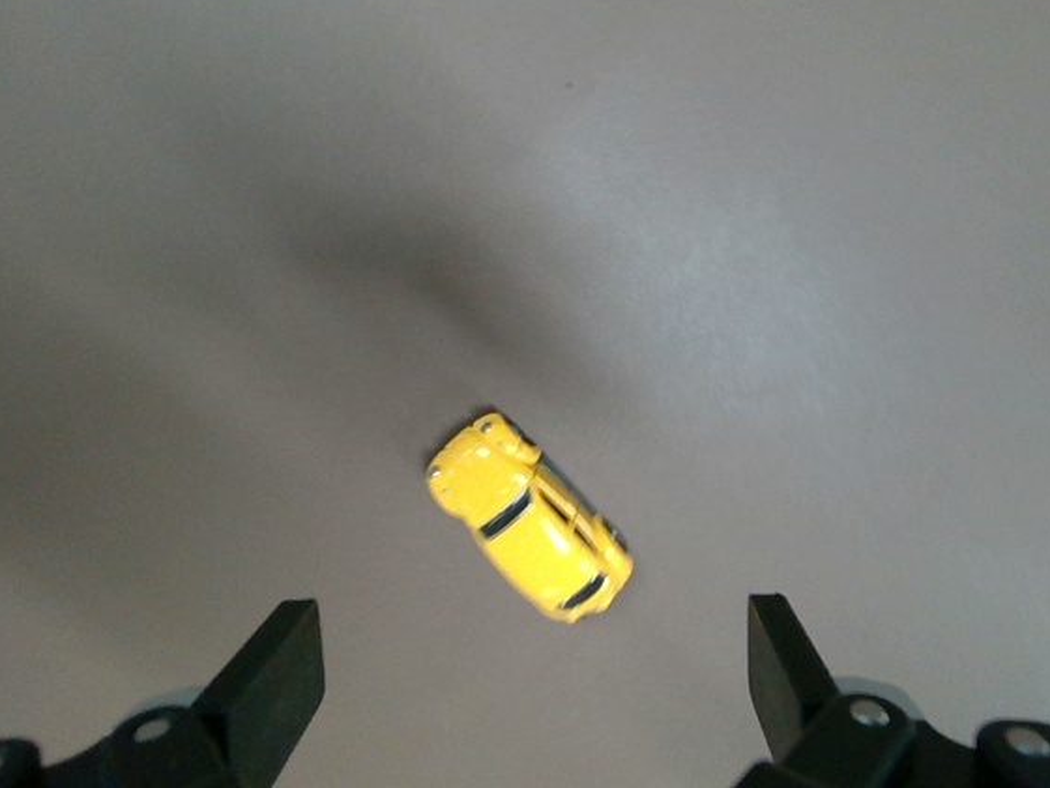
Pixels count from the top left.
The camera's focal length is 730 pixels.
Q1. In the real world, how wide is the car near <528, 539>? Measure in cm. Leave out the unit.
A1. 4.7

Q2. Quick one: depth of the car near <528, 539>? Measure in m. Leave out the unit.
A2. 0.311

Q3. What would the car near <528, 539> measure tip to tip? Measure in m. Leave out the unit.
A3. 0.103

